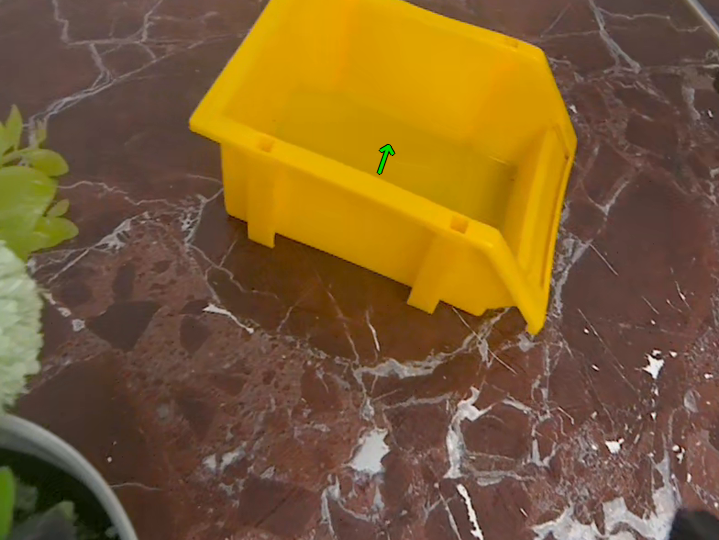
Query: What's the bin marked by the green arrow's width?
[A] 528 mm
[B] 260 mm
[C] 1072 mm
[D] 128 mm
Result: [D]
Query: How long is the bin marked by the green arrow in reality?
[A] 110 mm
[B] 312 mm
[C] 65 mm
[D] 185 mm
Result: [D]
